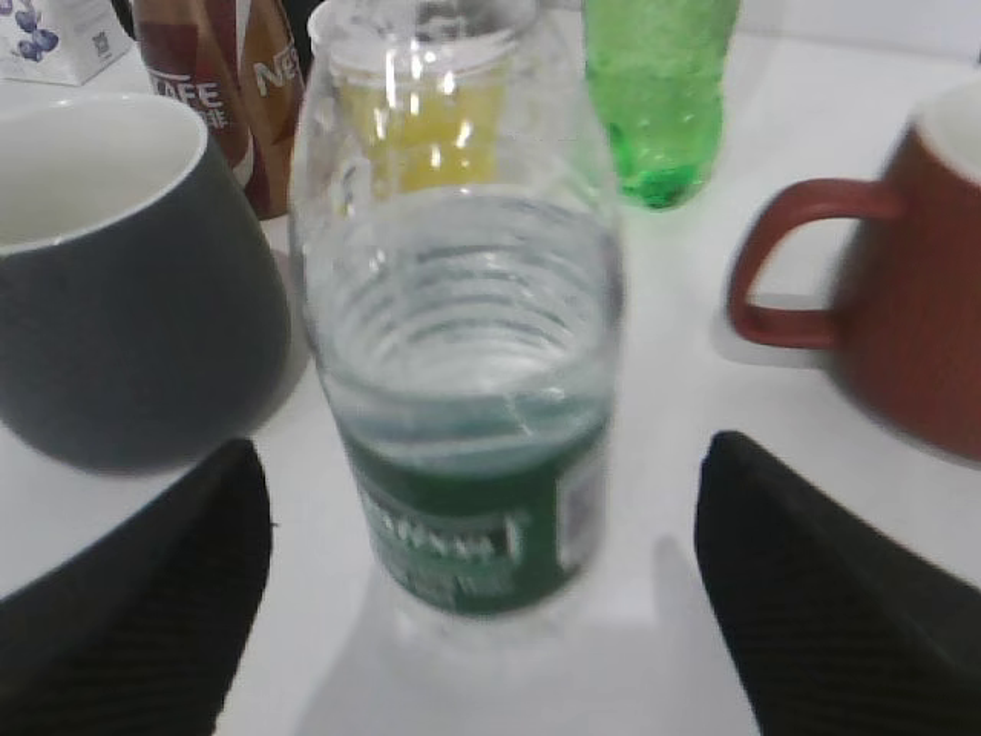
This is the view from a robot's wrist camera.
Between the green soda bottle and the cup @ [144, 318], the end-of-arm tool is nearest to the cup.
